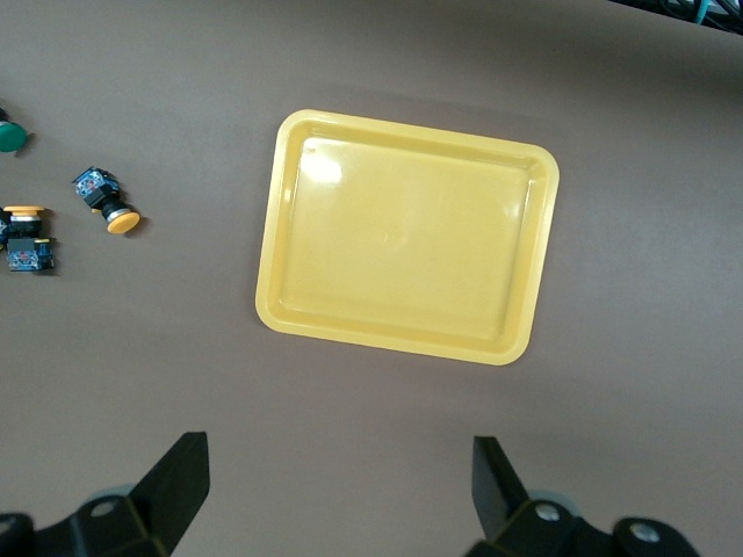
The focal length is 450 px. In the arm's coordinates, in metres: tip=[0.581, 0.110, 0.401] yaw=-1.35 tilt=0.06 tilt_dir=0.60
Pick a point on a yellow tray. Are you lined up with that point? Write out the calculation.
Yellow tray: pixel (406, 234)
Where the gripper would land: (370, 307)
Error right in the picture ≈ 0.047 m
Error up in the picture ≈ 0.091 m
Picture right, in the arm's axes = (cos(yaw), sin(yaw)) = (cos(-1.35), sin(-1.35)) = (0.219, -0.976)
Picture up, in the arm's axes = (-sin(yaw), cos(yaw)) = (0.976, 0.219)
Move = error right × picture right + error up × picture up = 0.047 × (0.219, -0.976) + 0.091 × (0.976, 0.219) = (0.099, -0.026) m
Target = tip + move = (0.581, 0.110) + (0.099, -0.026) = (0.680, 0.084) m
Length of the move = √(0.099² + (-0.026)²) = 0.102 m
Lined up (within 0.02 m)? 0.102 ≥ 0.02, so no
